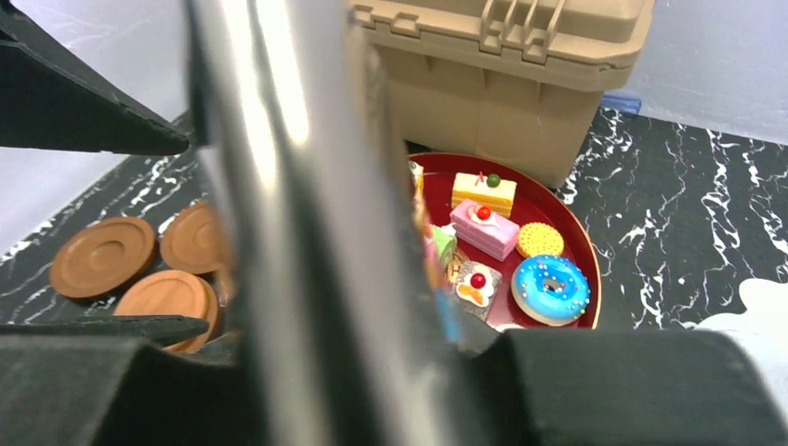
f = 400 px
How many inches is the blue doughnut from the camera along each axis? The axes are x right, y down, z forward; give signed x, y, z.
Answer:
(5.5, 1.9, 14.4)
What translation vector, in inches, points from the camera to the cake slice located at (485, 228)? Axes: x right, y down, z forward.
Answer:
(3.5, 0.0, 15.6)
